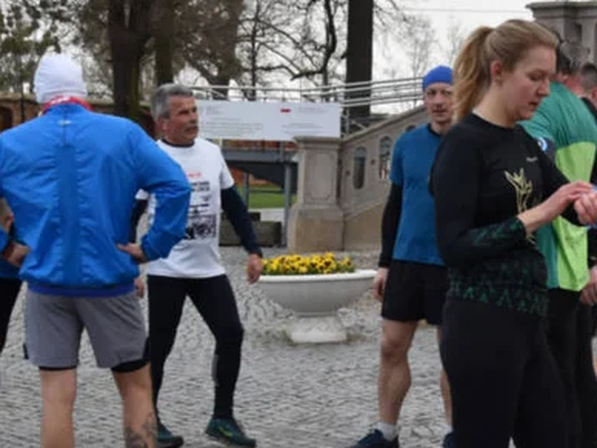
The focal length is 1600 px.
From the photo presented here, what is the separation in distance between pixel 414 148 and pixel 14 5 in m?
29.8

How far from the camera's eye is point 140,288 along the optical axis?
6.43m

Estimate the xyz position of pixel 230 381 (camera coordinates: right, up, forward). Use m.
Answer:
(-0.34, -0.78, 7.95)

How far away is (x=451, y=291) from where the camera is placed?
14.7 feet

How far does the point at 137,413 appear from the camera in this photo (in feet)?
20.5

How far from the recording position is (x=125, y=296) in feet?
20.3

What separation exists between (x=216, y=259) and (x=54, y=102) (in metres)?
1.90

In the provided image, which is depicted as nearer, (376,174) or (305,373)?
(305,373)

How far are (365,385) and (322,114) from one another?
34.5 ft

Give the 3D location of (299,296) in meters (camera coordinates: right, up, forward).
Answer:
(0.01, -0.55, 12.17)

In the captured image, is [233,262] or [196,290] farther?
[233,262]

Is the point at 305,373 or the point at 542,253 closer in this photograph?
the point at 542,253

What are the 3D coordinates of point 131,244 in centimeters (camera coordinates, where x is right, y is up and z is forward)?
(-64, -8, 622)

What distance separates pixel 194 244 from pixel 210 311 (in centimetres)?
34

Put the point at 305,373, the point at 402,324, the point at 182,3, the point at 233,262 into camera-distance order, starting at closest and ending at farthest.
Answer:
1. the point at 402,324
2. the point at 305,373
3. the point at 233,262
4. the point at 182,3

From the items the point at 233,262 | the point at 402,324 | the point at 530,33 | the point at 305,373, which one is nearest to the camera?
the point at 530,33

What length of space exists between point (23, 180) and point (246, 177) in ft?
68.0

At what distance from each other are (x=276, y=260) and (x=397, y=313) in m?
5.05

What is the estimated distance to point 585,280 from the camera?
196 inches

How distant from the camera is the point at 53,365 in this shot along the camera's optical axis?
20.1ft

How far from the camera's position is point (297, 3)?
139ft

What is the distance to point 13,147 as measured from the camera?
6.18 metres

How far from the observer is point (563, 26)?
18294 millimetres
